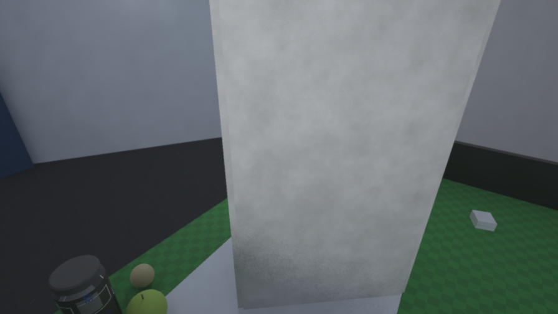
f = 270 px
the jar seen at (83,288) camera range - 36.3 cm
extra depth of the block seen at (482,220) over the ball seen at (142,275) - 15.9 cm
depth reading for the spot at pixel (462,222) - 66.6 cm
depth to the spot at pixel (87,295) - 36.9 cm
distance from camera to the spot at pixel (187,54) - 252.4 cm
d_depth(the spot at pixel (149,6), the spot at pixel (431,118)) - 193.0 cm
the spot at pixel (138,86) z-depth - 248.6 cm
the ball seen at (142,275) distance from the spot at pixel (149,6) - 244.0 cm
